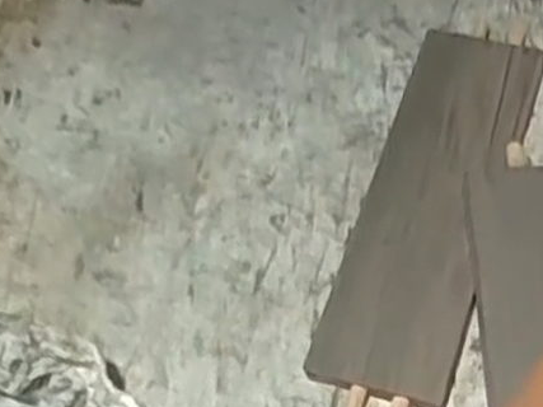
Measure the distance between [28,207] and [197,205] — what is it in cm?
9.2

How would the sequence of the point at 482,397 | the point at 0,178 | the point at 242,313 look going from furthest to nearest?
the point at 0,178 → the point at 242,313 → the point at 482,397

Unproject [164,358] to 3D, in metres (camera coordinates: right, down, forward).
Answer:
(-0.051, 0.075, 0.486)

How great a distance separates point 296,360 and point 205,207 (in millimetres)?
102

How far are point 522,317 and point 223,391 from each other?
0.145 m

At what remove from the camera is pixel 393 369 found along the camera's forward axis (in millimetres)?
445

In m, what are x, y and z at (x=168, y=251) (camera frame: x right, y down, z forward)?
(-0.052, 0.025, 0.520)

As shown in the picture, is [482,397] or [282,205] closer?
[482,397]

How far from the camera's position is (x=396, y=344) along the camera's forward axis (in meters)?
0.456

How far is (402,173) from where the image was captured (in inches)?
20.42

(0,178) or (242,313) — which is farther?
(0,178)

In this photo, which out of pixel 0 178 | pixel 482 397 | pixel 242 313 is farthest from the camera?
pixel 0 178

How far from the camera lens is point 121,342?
1.637 ft

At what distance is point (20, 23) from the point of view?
626 mm

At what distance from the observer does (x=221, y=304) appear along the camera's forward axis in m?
0.496

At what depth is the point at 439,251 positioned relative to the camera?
49.6 centimetres

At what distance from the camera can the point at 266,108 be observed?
1.832 ft

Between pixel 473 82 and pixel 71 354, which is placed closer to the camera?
pixel 71 354

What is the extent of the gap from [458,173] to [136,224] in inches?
6.70

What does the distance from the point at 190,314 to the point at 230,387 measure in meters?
0.045

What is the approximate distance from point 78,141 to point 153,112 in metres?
0.044

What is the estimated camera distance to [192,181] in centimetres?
53.7

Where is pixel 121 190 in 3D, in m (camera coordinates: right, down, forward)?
(-0.078, -0.007, 0.543)
